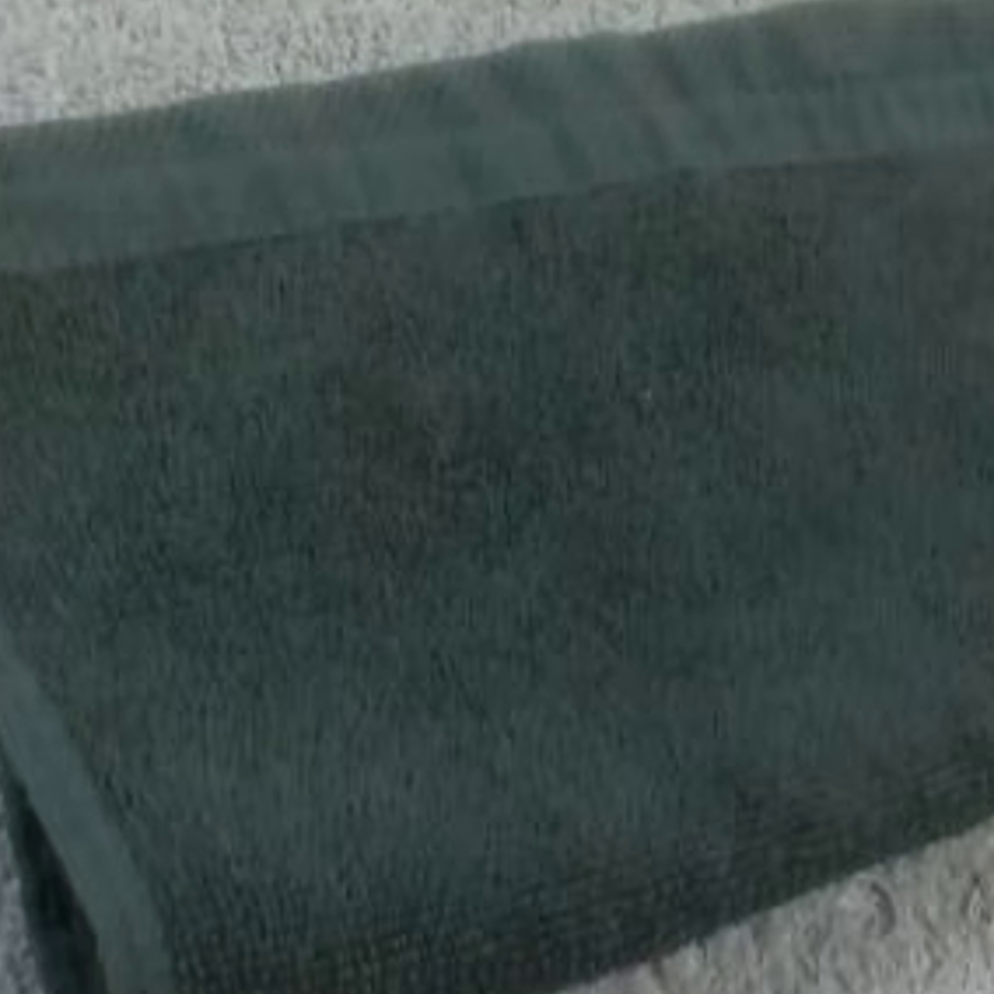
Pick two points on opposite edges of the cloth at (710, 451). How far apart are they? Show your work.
True size ≈ 14.0 cm
Edges: (565, 45), (858, 865)
Apparent size = √((858 - 565)² + (865 - 45)²) = 871 px
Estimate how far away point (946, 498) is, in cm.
34.0
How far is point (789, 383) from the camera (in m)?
0.335
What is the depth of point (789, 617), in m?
0.317
